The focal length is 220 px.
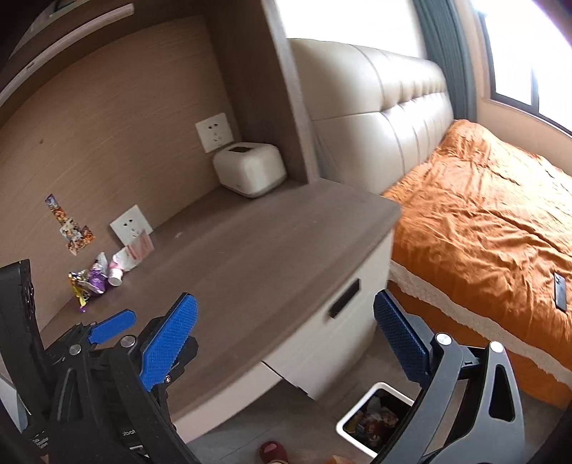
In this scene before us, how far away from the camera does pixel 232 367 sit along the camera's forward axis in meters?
0.202

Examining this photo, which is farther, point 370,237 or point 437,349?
point 370,237

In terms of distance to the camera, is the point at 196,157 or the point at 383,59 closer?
the point at 196,157

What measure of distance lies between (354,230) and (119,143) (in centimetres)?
51.5

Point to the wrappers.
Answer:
(87, 281)

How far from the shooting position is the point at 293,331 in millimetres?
231

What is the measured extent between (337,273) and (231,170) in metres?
0.320

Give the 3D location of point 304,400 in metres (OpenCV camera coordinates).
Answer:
(0.082, 0.709, 0.741)

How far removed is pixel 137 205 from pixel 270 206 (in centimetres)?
32.5

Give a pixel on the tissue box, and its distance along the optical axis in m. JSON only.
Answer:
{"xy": [250, 169], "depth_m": 0.422}

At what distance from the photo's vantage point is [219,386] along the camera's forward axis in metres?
0.187

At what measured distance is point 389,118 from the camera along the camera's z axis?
0.652 metres

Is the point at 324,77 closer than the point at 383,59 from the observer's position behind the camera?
Yes

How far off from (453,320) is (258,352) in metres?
0.684

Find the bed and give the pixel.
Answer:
[482, 221]

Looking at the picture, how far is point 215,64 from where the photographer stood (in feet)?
1.347

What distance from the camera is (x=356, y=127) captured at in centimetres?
56.4

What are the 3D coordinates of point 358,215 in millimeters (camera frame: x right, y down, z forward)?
(120, -32, 346)

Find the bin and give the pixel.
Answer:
(374,418)

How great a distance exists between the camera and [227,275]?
313 mm

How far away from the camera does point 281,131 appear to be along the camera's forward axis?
42.0 cm
